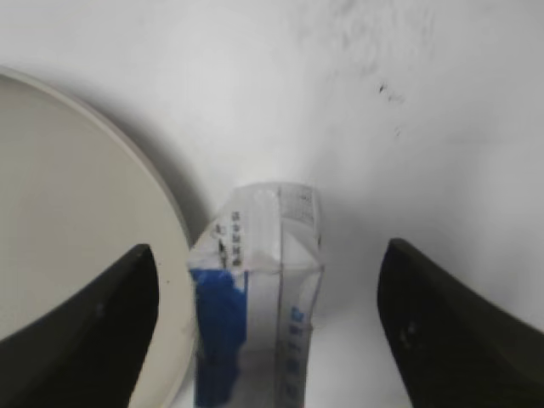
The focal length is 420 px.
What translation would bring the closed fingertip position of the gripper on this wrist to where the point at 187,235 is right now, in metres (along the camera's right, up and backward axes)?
(-0.037, 0.005, -0.065)

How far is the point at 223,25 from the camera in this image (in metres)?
0.183

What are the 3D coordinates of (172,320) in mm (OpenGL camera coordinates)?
(-49, -64, -203)

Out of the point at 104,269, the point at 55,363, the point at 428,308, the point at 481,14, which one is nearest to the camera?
the point at 55,363

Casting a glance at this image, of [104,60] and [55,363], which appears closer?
[55,363]

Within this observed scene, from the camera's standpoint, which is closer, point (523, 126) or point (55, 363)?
point (55, 363)

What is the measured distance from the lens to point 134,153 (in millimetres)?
175

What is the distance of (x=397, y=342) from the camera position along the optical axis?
0.354 feet

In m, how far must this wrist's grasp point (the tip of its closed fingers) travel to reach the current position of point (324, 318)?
0.099

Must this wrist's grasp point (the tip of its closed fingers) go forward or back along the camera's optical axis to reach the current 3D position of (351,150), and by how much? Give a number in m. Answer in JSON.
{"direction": "forward", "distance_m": 0.067}

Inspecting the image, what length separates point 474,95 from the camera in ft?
0.581

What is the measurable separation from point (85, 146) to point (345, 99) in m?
0.122

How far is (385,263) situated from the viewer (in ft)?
0.376

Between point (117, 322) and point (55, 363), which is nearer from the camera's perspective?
point (55, 363)

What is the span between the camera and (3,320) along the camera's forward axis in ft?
0.743

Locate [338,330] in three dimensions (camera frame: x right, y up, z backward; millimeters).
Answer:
(32, -71, -209)

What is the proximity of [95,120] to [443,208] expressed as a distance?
15.6cm

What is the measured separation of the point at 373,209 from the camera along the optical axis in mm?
193

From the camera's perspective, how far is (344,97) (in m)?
0.183

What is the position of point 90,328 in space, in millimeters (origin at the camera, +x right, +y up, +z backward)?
(-35, -27, -80)

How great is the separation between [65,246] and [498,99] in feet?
0.704

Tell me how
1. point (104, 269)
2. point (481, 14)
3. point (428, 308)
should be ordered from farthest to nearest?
point (104, 269), point (481, 14), point (428, 308)

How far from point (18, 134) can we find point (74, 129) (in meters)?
0.030

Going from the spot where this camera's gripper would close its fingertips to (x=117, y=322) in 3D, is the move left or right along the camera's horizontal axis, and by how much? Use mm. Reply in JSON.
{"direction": "left", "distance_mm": 33}

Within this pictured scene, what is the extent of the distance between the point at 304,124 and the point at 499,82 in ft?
0.270

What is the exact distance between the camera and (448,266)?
195 millimetres

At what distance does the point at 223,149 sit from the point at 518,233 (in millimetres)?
138
